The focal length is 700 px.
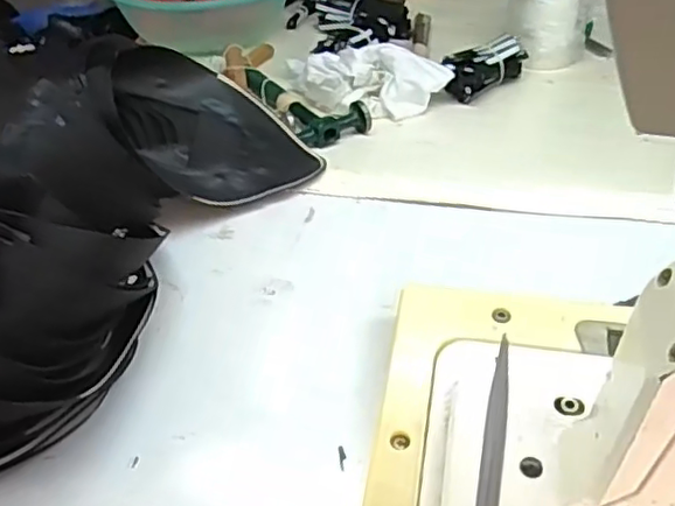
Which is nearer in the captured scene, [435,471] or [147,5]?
[435,471]

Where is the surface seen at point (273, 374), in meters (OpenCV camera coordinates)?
(-0.043, 0.083, 0.478)

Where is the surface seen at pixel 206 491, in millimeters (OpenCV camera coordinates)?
(-77, 140, 411)

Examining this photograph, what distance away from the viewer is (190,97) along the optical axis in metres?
0.700

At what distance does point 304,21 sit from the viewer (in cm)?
117.1

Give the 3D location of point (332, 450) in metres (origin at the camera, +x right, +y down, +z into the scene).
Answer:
(-0.003, 0.121, 0.428)

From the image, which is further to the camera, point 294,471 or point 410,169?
point 410,169

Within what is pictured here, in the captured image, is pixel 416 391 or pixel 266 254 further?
pixel 266 254

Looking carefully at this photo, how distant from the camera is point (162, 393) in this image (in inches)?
18.26

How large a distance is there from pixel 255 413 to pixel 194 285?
0.449ft

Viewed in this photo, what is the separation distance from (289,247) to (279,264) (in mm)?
23

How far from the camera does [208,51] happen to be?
108.6cm

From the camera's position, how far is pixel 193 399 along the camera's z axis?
1.513 feet

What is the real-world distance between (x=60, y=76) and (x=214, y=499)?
1.123 ft

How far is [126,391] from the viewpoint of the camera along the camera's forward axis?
1.527 ft

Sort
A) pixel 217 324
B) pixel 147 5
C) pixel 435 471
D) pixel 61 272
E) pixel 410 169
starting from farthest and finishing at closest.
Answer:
pixel 147 5
pixel 410 169
pixel 217 324
pixel 61 272
pixel 435 471

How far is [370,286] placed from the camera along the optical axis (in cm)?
54.0

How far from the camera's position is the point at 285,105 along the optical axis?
0.901m

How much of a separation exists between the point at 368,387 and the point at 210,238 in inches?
8.43

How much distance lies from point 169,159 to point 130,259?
171 mm

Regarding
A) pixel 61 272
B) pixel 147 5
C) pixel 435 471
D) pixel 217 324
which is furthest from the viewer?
pixel 147 5

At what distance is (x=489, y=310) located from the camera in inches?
18.98

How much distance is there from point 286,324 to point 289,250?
9.0 cm
